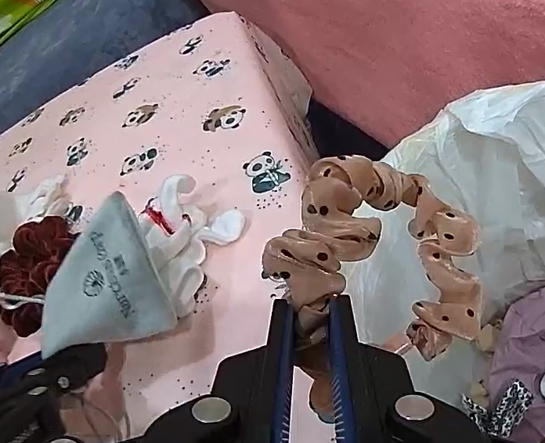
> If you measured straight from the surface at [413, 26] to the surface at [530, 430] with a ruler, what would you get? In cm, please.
34.6 cm
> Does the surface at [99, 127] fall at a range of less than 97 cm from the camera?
Yes
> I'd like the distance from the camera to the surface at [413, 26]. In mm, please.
372 mm
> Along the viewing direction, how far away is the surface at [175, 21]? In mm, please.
786 mm
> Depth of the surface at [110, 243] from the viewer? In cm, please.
20.8 cm
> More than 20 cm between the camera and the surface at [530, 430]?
Yes
